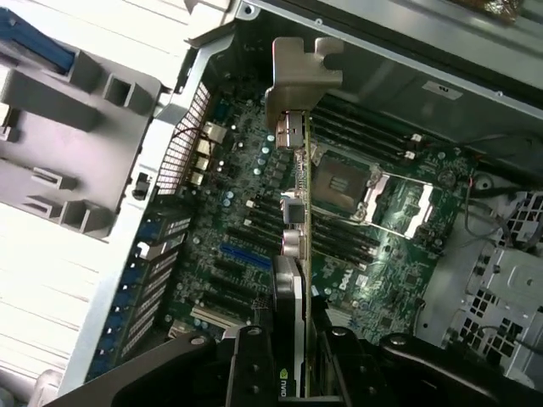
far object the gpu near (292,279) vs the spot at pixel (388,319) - The spot at pixel (388,319)
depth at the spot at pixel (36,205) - 15.3 inches
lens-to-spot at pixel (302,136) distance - 5.5 inches
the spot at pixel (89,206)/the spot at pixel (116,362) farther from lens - The spot at pixel (89,206)
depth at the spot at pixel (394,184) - 15.1 inches
